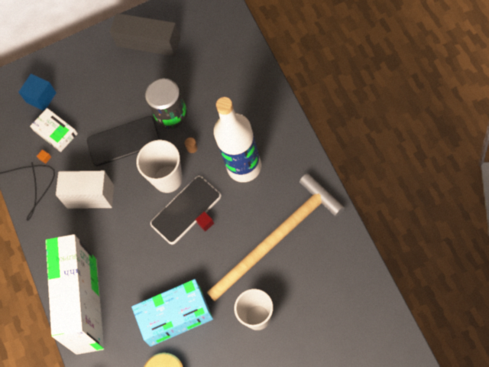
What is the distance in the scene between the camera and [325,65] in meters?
2.949

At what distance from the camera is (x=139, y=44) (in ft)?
7.305

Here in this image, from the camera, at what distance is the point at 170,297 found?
194.9cm

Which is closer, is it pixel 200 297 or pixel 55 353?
pixel 200 297

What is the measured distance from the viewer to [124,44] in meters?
2.246

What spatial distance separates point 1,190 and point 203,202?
467 mm

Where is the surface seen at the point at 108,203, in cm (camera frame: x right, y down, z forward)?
(-29.8, 4.4, 208.6)

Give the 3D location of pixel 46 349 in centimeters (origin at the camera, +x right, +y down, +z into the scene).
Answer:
(-56.2, 47.1, 272.0)

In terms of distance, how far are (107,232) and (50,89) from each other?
375 mm

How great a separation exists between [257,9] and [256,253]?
1.269 meters

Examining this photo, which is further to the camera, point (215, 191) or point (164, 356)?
point (215, 191)

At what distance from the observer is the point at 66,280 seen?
74.05 inches

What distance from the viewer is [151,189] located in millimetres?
2113

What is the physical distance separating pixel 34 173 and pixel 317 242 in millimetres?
661

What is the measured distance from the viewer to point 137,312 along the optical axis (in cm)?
194.6

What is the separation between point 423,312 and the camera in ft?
8.600
